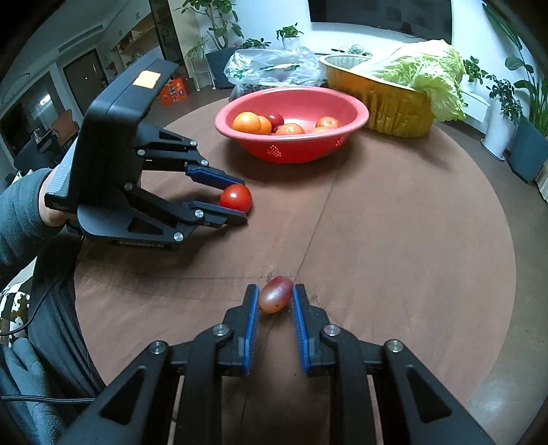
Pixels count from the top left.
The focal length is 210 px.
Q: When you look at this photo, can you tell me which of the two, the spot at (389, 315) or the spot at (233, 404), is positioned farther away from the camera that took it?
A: the spot at (389, 315)
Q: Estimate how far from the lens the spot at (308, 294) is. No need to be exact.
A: around 0.15 m
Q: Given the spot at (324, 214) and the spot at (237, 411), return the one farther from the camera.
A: the spot at (324, 214)
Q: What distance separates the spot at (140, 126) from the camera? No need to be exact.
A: around 0.14 m
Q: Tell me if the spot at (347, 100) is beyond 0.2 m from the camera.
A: yes
